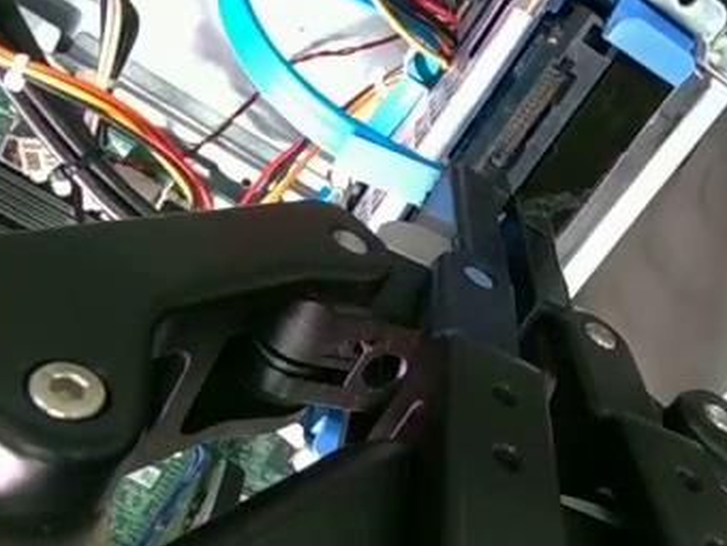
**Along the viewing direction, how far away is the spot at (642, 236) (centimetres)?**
29.9

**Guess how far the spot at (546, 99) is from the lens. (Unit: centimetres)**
16.2

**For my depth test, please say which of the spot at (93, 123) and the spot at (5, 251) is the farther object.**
spot at (93, 123)

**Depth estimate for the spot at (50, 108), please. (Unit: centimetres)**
23.9

